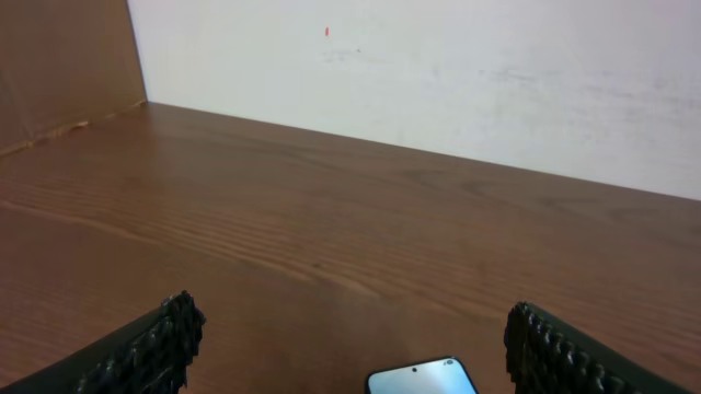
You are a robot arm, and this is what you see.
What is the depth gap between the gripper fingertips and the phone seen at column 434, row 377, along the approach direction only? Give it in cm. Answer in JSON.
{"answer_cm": 9.7}

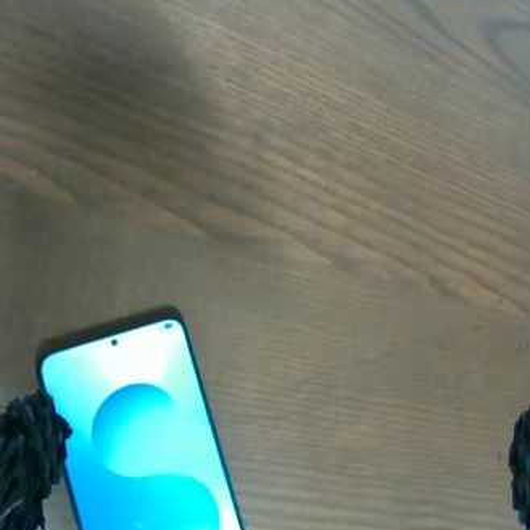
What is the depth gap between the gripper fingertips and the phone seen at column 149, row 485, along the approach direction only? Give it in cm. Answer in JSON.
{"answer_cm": 10.9}

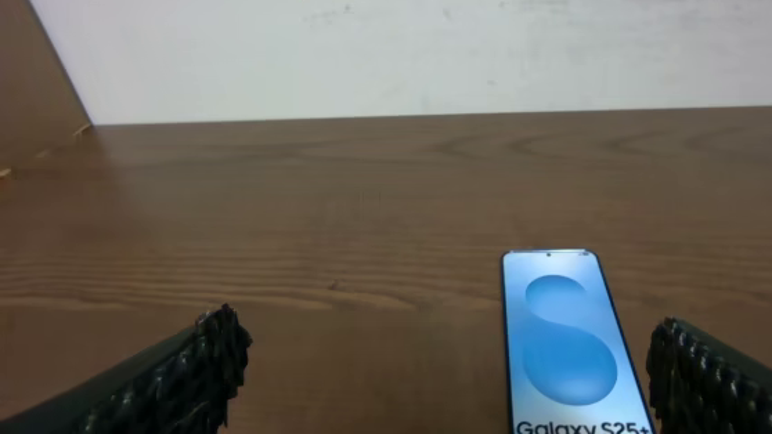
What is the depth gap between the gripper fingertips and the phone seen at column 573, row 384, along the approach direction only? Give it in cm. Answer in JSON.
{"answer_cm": 10.8}

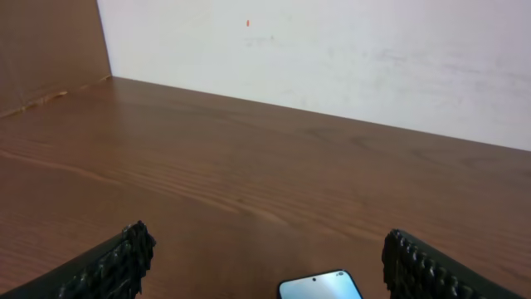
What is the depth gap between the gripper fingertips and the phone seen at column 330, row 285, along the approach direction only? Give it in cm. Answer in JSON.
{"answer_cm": 9.7}

